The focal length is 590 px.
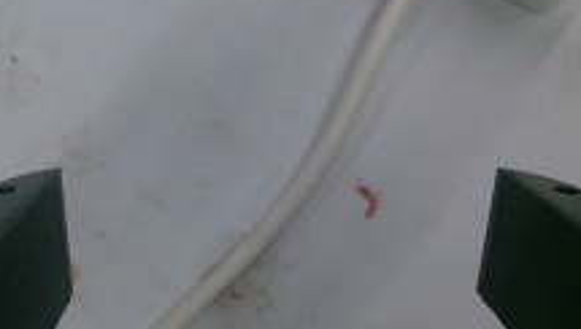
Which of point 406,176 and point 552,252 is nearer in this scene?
point 552,252

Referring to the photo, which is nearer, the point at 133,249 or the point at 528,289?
the point at 528,289

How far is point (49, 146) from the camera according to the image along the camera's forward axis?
206mm

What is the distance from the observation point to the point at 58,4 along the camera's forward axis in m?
0.213

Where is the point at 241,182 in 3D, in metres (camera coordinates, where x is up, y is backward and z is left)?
(-0.006, -0.203, 0.017)

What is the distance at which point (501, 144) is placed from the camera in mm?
202

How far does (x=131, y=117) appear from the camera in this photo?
0.207 m

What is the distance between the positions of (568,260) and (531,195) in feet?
0.045

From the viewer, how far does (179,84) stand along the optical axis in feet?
0.681

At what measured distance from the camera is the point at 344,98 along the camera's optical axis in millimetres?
202

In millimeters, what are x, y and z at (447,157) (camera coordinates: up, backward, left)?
(2, -202, -51)

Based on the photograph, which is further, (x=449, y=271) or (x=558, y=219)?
(x=449, y=271)

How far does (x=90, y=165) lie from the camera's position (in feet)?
0.672

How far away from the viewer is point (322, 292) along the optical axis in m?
0.197

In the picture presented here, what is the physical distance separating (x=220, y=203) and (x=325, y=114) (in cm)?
4.7

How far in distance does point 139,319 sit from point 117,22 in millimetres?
108

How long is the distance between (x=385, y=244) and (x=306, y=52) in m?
0.071

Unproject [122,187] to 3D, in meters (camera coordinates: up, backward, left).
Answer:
(-0.008, -0.203, 0.060)

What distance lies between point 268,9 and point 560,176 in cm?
11.2

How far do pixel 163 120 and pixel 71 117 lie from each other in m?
0.035

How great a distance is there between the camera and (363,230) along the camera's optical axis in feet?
0.655
